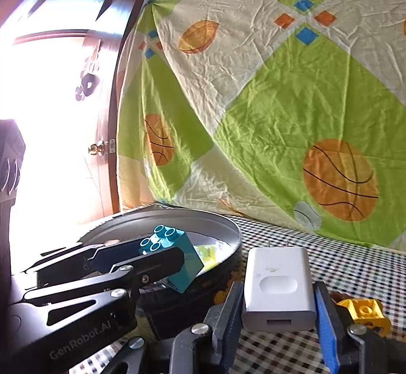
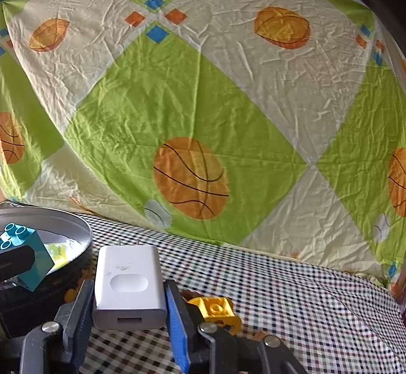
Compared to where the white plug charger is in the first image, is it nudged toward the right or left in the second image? left
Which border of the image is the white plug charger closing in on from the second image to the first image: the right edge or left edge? right edge
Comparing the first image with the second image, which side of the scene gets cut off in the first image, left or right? right
